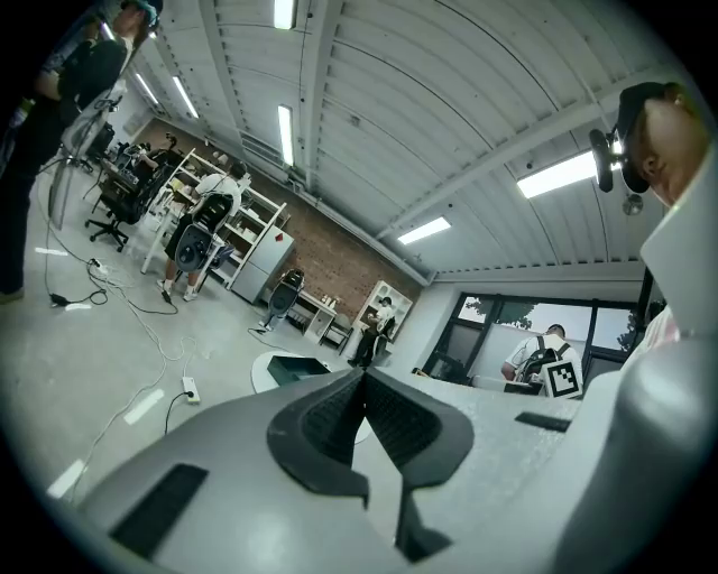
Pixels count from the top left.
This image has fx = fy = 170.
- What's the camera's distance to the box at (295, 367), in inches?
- Approximately 24.8 inches.
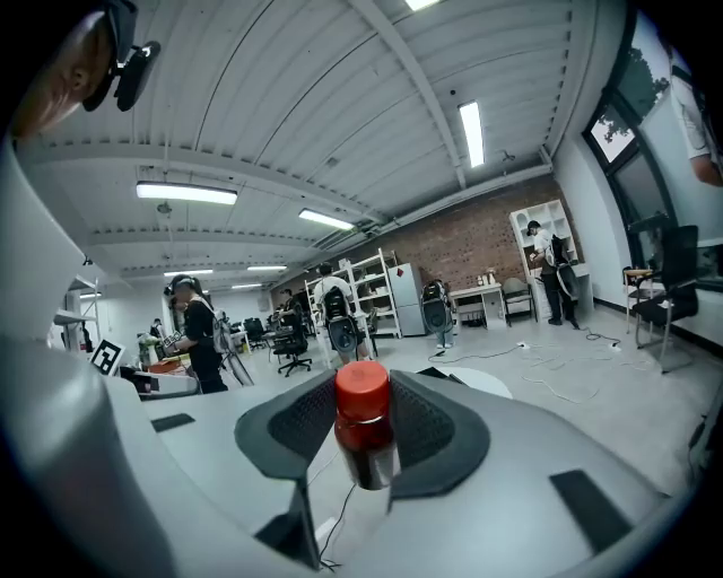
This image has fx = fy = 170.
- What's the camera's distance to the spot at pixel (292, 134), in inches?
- Approximately 56.4 inches.
